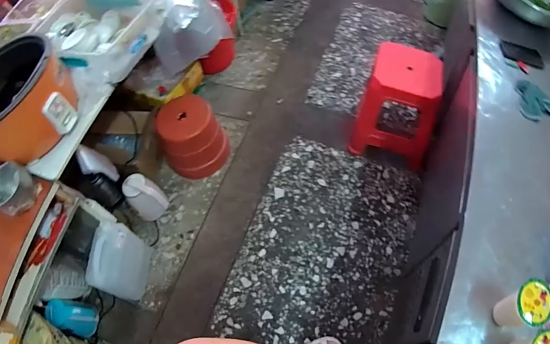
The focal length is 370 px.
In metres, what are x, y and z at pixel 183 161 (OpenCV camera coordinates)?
(-0.402, -0.052, 1.630)

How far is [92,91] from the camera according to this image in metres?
1.000

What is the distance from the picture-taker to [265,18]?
2.267 meters

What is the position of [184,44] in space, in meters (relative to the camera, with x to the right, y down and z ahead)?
(-0.305, -0.457, 1.233)

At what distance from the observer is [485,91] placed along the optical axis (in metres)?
0.898

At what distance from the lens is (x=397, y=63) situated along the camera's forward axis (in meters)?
1.383

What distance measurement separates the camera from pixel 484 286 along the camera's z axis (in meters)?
0.668

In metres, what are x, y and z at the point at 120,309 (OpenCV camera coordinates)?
(-0.671, 0.575, 1.438)

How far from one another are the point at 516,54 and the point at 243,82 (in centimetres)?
136.4

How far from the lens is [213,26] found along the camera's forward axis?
1285 millimetres

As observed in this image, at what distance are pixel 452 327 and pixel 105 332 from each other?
1388 mm

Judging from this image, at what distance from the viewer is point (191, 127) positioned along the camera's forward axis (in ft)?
5.053

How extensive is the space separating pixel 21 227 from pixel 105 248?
0.397m

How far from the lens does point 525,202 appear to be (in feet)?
2.411

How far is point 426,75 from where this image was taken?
55.88 inches
